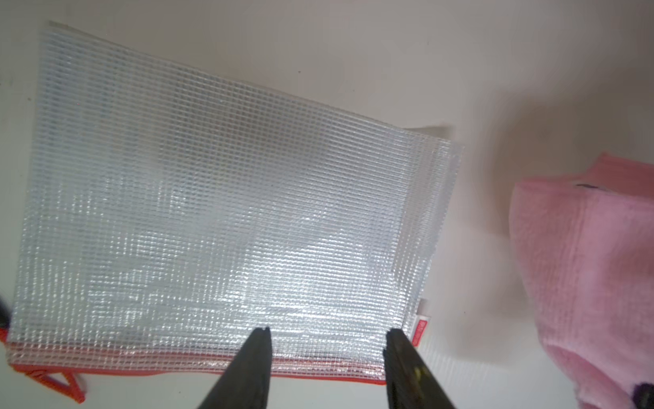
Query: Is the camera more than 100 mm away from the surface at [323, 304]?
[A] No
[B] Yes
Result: [B]
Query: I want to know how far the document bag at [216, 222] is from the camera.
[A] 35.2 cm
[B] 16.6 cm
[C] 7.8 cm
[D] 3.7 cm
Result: [B]
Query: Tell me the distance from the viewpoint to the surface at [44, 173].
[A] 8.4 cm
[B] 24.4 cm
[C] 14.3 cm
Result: [C]
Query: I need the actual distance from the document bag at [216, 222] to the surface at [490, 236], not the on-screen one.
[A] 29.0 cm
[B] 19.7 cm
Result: [B]
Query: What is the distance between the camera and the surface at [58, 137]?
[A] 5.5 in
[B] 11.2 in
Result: [A]
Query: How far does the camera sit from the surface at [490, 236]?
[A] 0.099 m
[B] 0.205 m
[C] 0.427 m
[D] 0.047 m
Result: [B]
